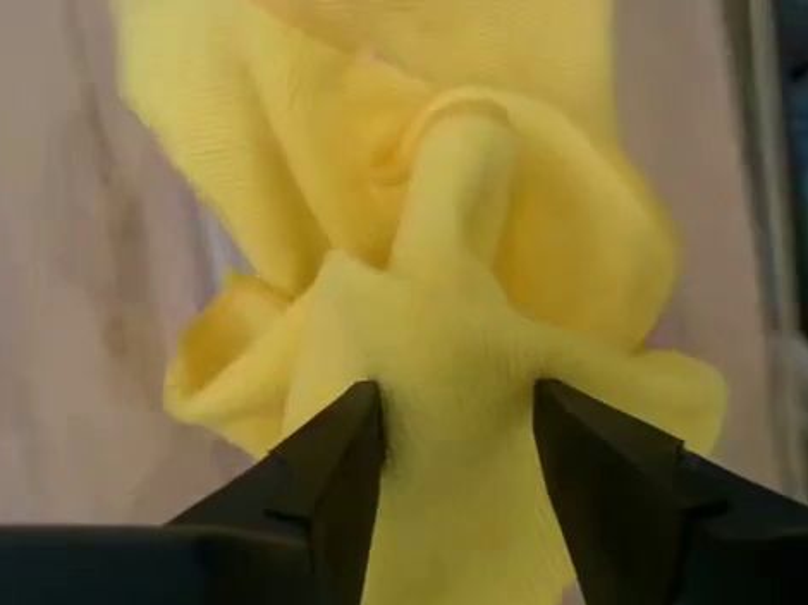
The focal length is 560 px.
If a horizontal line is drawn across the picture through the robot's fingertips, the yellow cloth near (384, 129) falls above it.
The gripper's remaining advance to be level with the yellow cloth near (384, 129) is 6.9cm.
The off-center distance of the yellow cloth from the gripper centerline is 1.5cm left.
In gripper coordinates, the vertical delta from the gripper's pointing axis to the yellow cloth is 5.1cm up.
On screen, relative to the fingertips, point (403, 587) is lower.
